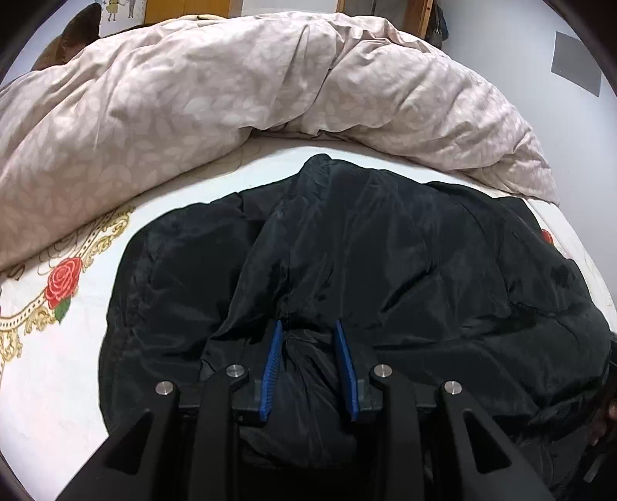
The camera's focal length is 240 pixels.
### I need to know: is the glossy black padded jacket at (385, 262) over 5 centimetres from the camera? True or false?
True.

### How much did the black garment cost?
I can't tell its price from the photo.

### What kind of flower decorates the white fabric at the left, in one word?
Rose

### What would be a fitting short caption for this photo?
Gripper reaching for a black jacket

